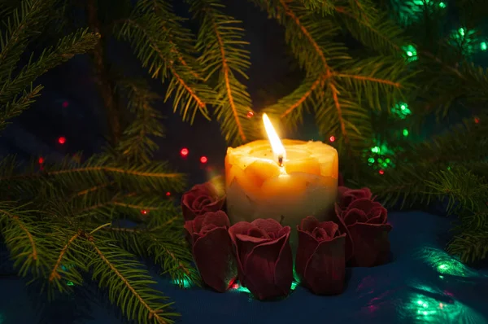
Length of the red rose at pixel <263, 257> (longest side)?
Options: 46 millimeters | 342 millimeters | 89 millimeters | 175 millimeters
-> 46 millimeters
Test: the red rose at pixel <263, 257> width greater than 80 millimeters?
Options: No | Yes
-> No
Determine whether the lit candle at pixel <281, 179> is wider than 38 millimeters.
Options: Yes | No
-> Yes
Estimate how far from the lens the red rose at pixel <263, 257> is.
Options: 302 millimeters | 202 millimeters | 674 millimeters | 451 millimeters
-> 451 millimeters
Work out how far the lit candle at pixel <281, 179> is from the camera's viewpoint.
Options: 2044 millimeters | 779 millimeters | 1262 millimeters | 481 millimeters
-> 481 millimeters
